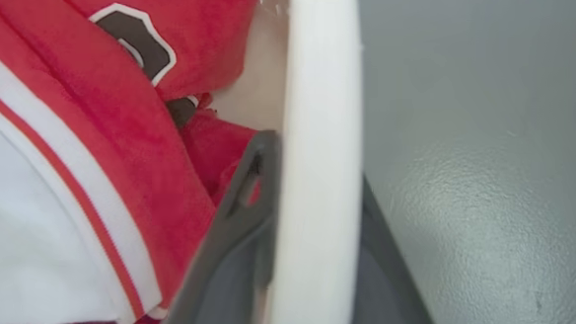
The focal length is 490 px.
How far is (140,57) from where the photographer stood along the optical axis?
0.18m

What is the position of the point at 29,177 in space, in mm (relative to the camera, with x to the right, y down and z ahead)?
(-86, 5, 160)

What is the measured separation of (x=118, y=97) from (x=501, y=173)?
16.8 cm

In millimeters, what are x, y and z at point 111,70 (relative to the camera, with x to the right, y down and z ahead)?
(-63, -33, 170)

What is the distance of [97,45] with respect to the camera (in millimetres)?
170

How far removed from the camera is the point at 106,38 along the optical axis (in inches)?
6.83

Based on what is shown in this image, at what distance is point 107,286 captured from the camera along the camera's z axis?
0.16 metres

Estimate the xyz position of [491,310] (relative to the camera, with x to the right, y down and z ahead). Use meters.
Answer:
(0.090, 0.065, 0.223)

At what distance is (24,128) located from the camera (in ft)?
0.52

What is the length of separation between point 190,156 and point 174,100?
24 mm

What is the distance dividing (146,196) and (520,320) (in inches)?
6.68

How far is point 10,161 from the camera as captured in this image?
160mm

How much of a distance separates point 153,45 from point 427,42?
128 millimetres

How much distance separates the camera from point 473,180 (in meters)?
0.22

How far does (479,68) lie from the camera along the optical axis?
0.22 meters

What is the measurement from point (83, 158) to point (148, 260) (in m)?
0.04

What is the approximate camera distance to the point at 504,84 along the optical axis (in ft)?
0.72

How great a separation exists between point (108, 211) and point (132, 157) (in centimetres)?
2.1
